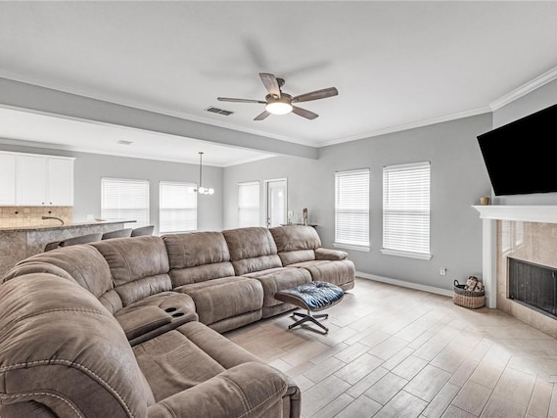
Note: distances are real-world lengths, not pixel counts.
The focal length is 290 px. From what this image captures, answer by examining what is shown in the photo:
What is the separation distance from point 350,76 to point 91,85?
2888mm

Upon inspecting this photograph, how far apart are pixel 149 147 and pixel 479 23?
6144 millimetres

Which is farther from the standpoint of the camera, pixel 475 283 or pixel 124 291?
pixel 475 283

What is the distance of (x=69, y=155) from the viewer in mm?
6517

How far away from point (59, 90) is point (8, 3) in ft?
4.70

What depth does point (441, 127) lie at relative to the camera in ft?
14.5

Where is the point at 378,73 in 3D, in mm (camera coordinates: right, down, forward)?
(1036, -1395, 3015)

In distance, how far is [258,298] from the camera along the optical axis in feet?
11.1

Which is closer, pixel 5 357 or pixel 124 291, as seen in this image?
pixel 5 357

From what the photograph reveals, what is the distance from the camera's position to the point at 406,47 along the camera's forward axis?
251 cm

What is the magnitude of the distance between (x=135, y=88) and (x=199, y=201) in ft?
17.7

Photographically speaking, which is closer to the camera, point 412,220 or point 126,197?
point 412,220

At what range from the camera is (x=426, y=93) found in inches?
139

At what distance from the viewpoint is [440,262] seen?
14.7 feet

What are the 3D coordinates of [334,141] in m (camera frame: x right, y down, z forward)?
(1.14, -1.37, 5.94)

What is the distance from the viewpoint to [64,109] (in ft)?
11.2

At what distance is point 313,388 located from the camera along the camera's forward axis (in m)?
2.22

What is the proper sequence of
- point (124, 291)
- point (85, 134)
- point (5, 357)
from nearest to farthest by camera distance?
point (5, 357) < point (124, 291) < point (85, 134)

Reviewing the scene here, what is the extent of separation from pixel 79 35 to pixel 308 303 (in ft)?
10.2

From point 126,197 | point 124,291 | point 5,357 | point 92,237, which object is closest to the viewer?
point 5,357

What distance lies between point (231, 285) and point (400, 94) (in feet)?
9.96

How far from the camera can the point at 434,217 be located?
4.53m

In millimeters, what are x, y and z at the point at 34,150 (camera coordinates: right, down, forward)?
(-4924, -1188, 6094)
